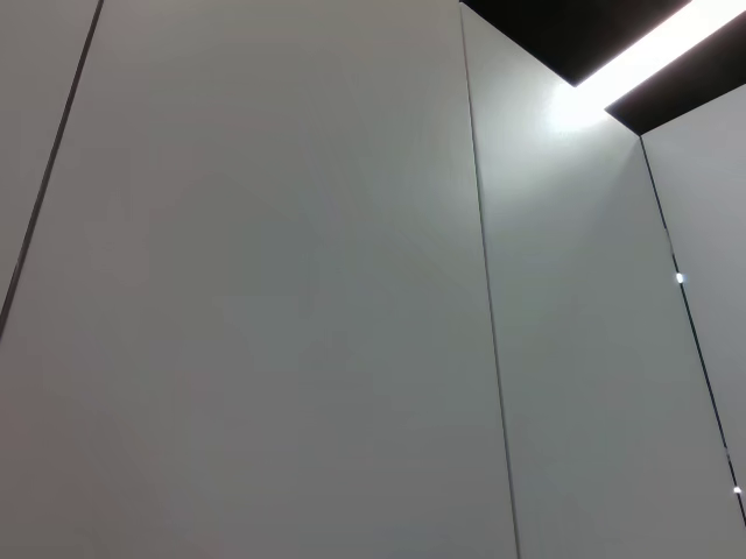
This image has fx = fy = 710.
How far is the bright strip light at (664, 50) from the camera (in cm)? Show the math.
Actual span ≈ 12.6 cm
Endpoints: (651, 32), (672, 61)
Span in pixels = sqrt((672 - 651)^2 + (61 - 32)^2) = 36 px
Depth = focal length * actual span / span in pixels = 710 * 12.6 / 36 = 248.5 cm
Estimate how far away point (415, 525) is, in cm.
48.5
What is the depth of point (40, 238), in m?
0.401
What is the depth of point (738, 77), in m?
2.923
